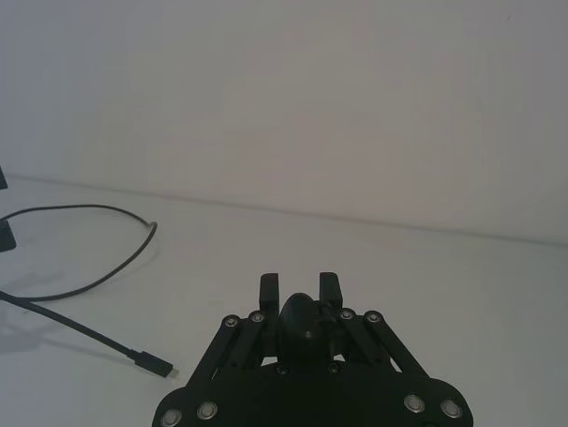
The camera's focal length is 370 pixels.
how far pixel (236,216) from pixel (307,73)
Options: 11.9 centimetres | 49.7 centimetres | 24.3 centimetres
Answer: 24.3 centimetres
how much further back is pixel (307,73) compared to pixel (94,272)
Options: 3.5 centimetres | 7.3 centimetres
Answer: 7.3 centimetres
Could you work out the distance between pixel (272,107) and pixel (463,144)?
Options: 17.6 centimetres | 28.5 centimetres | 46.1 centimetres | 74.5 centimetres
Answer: 28.5 centimetres
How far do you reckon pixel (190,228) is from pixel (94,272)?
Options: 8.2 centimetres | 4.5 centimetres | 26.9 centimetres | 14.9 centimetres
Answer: 14.9 centimetres
